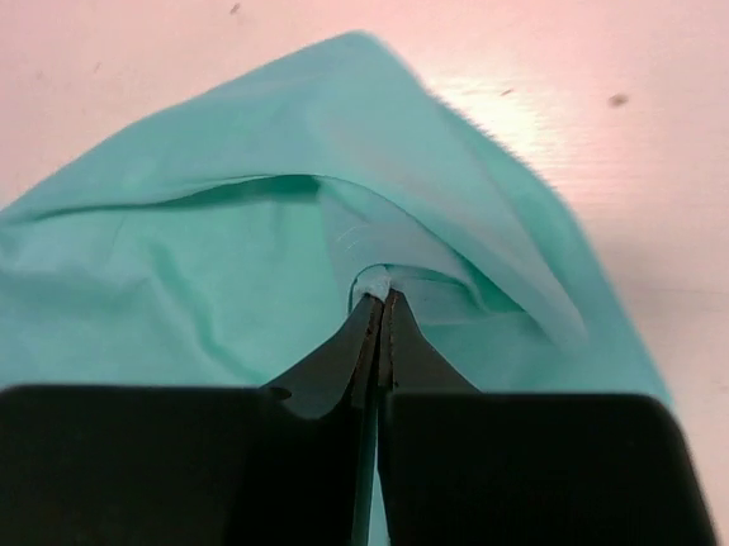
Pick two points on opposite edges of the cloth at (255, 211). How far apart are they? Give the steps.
Physical size ≈ 31.7 cm
Endpoints: (12, 205), (573, 220)
Size in pixels = sqrt((573 - 12)^2 + (220 - 205)^2) = 561 px
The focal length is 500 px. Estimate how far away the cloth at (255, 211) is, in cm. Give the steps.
Distance from the camera = focal length * physical size / size in pixels = 500 * 31.7 / 561 = 28.3 cm
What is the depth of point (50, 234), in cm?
28.7
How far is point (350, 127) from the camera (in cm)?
25.5
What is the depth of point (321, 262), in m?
0.273
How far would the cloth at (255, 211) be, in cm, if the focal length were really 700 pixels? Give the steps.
Distance from the camera = focal length * physical size / size in pixels = 700 * 31.7 / 561 = 39.6 cm
